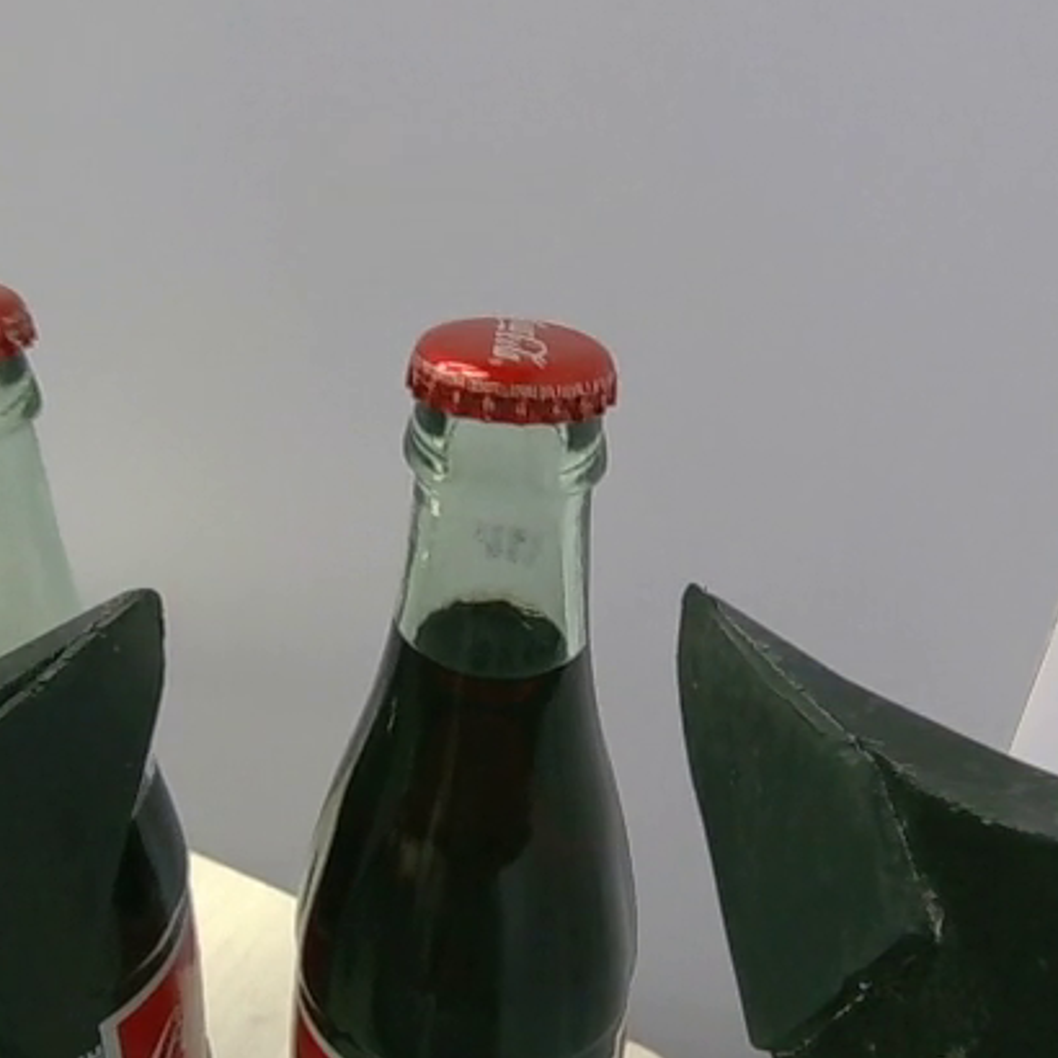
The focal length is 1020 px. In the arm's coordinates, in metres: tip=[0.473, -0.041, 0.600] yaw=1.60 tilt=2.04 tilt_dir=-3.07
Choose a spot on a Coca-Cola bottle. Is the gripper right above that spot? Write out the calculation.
Coca-Cola bottle: pixel (468, 919)
Going straight down, the gripper lands at: (414, 616)
Offset right in the image ≈ 0.011 m
Offset up in the image ≈ -0.017 m
Image right, in the arm's axes = (cos(yaw), sin(yaw)) = (cos(1.60), sin(1.60)) = (-0.029, 1.000)
Image up, in the arm's axes = (-sin(yaw), cos(yaw)) = (-1.000, -0.029)
Move = offset right × image right + offset up × image up = 0.011 × (-0.029, 1.000) + (-0.017) × (-1.000, -0.029) = (0.017, 0.011) m
Goal = tip + move = (0.473, -0.041) + (0.017, 0.011) = (0.490, -0.030) m
Length of the move = √(0.017² + 0.011²) = 0.02025 m
Lined up (within 0.02 m)? 0.02025 ≥ 0.02, so no
